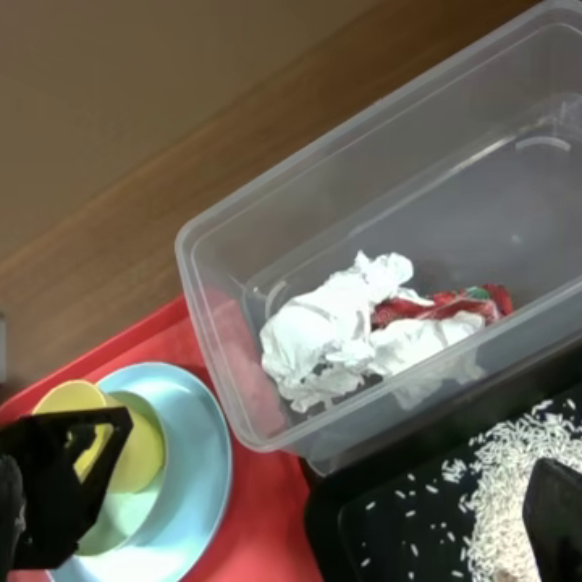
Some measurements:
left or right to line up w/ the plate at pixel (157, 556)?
left
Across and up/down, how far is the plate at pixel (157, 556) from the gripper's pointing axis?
left 8.5 cm, down 26.0 cm
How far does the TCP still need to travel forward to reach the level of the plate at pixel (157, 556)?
19.0 cm
